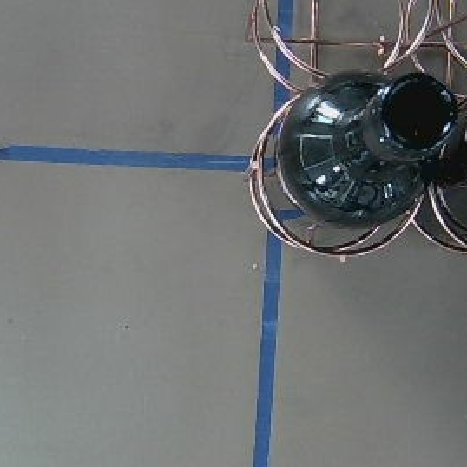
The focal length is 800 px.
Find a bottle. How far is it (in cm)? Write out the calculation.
Pixel: (342, 181)
Opposite edges: (363, 227), (368, 74)
Span in the image = √((368 - 363)² + (227 - 74)²) = 153 px
Physical span ≈ 6.7 cm
Depth = focal length · physical span / span in the image = 800 · 6.7 / 153 = 35.0 cm
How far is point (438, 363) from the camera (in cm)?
52.3
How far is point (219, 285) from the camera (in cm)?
51.8
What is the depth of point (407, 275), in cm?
51.9
